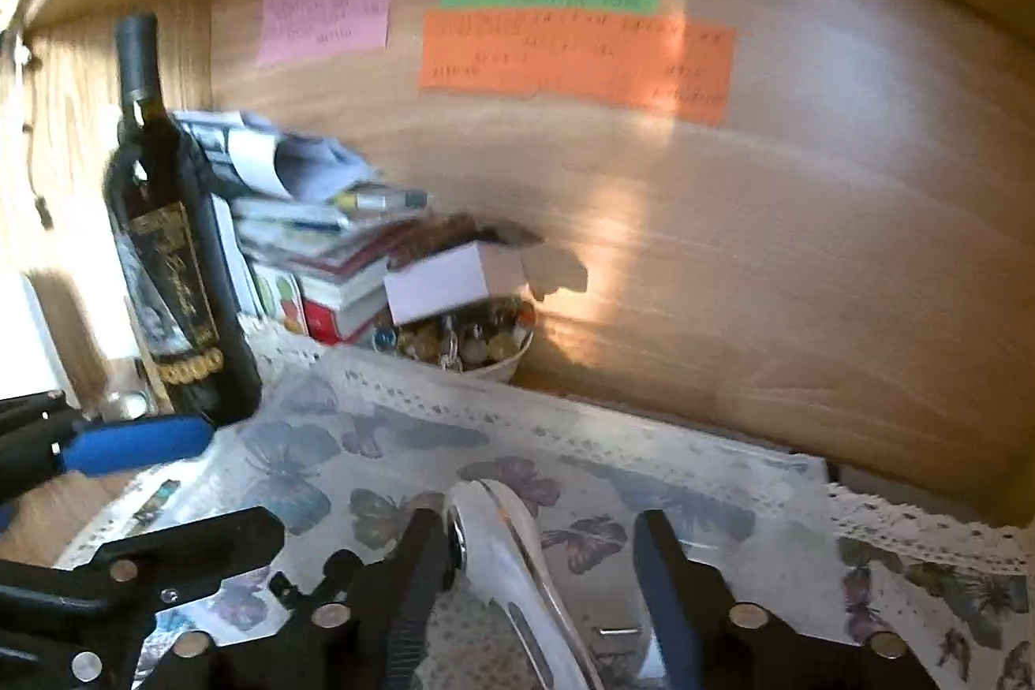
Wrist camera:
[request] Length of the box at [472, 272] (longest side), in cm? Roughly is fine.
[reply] 9
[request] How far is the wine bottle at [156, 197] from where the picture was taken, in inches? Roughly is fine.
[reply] 7
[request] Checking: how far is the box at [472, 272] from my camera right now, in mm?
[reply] 276
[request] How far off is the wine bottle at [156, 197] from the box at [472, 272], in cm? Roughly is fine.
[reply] 20
